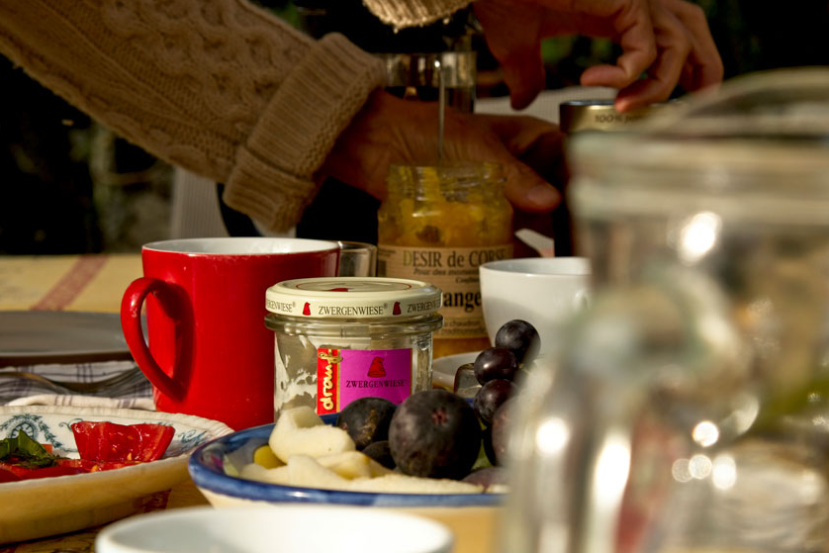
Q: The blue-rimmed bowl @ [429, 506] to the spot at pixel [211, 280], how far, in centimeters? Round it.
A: Approx. 51 centimeters.
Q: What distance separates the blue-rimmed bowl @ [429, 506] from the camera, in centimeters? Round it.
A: Approx. 96 centimeters.
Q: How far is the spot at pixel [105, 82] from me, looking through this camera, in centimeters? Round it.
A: Approx. 197 centimeters.
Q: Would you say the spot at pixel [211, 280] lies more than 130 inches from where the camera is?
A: No.
